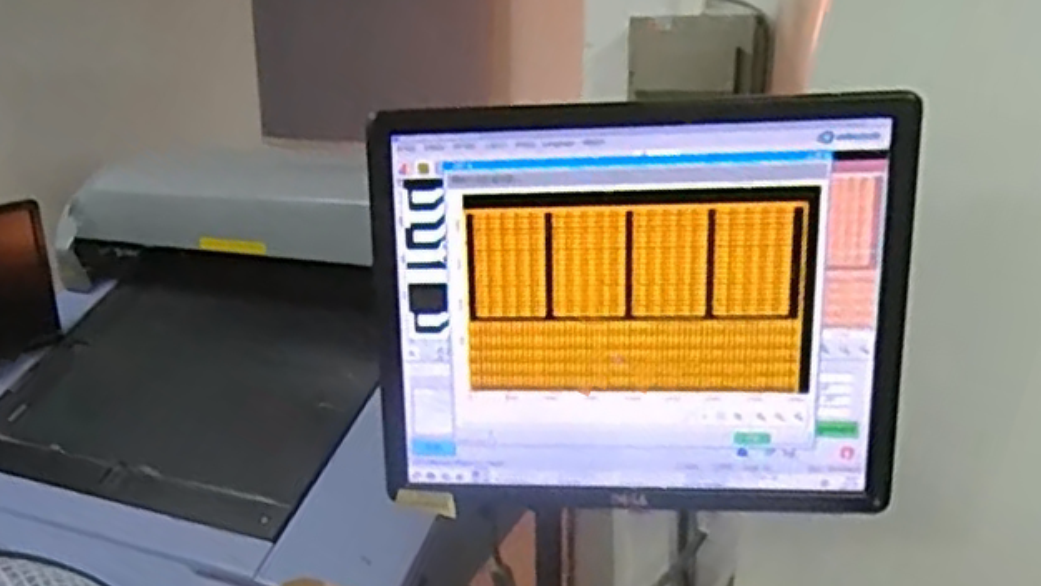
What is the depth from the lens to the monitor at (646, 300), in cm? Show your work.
Edges: (377, 293), (909, 293)
Real size across the line of sight ≈ 39.3 cm
Apparent size = 909 − 377 = 532 px
Focal length ≈ 970 px
Depth = focal length × real size ÷ apparent size = 970 × 39.3 ÷ 532 = 71.7 cm
